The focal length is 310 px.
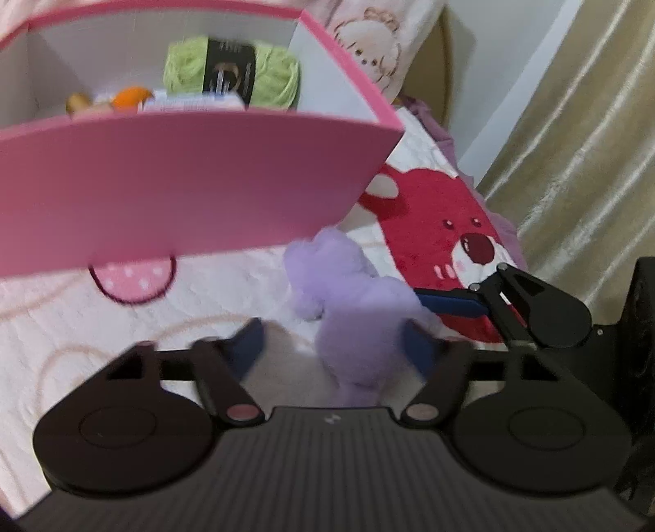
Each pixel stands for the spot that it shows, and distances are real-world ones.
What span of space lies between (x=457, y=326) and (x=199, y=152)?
0.675 ft

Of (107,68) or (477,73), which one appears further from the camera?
(477,73)

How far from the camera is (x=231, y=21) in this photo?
7.82 inches

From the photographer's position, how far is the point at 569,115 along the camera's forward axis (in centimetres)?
39.3

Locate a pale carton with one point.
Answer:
(192, 102)

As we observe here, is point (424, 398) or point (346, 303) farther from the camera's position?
point (346, 303)

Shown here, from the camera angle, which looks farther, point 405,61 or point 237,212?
point 405,61

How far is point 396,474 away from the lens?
4.4cm

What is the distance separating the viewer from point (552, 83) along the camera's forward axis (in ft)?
1.319

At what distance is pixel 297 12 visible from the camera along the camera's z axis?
21.2cm

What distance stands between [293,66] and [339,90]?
6.9 cm

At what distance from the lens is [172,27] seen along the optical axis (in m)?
0.179

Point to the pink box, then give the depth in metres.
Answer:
[197, 183], 0.125 metres

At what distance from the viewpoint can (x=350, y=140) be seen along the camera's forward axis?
13.8cm

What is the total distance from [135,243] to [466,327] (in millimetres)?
233

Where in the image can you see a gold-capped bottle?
[79, 104]

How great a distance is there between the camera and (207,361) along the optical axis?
8.1 centimetres

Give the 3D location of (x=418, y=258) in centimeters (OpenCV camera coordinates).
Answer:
(6.7, -0.1, 23.4)

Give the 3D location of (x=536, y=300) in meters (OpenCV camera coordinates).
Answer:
(0.131, 0.027, 0.162)

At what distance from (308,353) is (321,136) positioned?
0.112 metres
